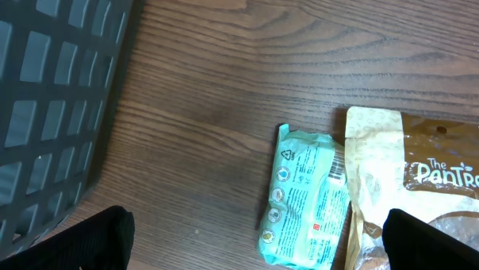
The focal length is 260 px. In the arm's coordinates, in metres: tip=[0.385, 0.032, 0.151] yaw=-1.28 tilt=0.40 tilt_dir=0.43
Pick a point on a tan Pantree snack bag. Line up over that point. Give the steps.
Tan Pantree snack bag: pixel (427, 169)
Where the gripper would land: (263, 155)
Offset right in the image ≈ 0.124 m
Offset up in the image ≈ -0.001 m
Image right, in the arm's axes = (cos(yaw), sin(yaw)) = (cos(-1.28), sin(-1.28)) = (0.287, -0.958)
Image up, in the arm's axes = (-sin(yaw), cos(yaw)) = (0.958, 0.287)
Move = offset right * image right + offset up * image up = 0.124 * (0.287, -0.958) + (-0.001) * (0.958, 0.287) = (0.035, -0.119) m
Goal = tip + move = (0.385, 0.032) + (0.035, -0.119) = (0.420, -0.087) m
Length of the move = sqrt(0.035^2 + (-0.119)^2) = 0.124 m
Lined up before the move (within 0.02 m)? 0.124 >= 0.02, so no
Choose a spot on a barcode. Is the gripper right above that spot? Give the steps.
Barcode: pixel (337, 171)
Where the gripper would land: (263, 155)
Offset right in the image ≈ 0.066 m
Offset up in the image ≈ -0.010 m
Image right, in the arm's axes = (cos(yaw), sin(yaw)) = (cos(-1.28), sin(-1.28)) = (0.287, -0.958)
Image up, in the arm's axes = (-sin(yaw), cos(yaw)) = (0.958, 0.287)
Move = offset right * image right + offset up * image up = 0.066 * (0.287, -0.958) + (-0.010) * (0.958, 0.287) = (0.009, -0.066) m
Goal = tip + move = (0.385, 0.032) + (0.009, -0.066) = (0.394, -0.034) m
Length of the move = sqrt(0.009^2 + (-0.066)^2) = 0.067 m
Lined up (within 0.02 m)? 0.067 >= 0.02, so no
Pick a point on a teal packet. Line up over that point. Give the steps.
Teal packet: pixel (304, 217)
Where the gripper would land: (263, 155)
Offset right in the image ≈ 0.037 m
Offset up in the image ≈ -0.051 m
Image right, in the arm's axes = (cos(yaw), sin(yaw)) = (cos(-1.28), sin(-1.28)) = (0.287, -0.958)
Image up, in the arm's axes = (-sin(yaw), cos(yaw)) = (0.958, 0.287)
Move = offset right * image right + offset up * image up = 0.037 * (0.287, -0.958) + (-0.051) * (0.958, 0.287) = (-0.038, -0.050) m
Goal = tip + move = (0.385, 0.032) + (-0.038, -0.050) = (0.347, -0.018) m
Length of the move = sqrt((-0.038)^2 + (-0.050)^2) = 0.063 m
Lined up before the move (within 0.02 m)? 0.063 >= 0.02, so no
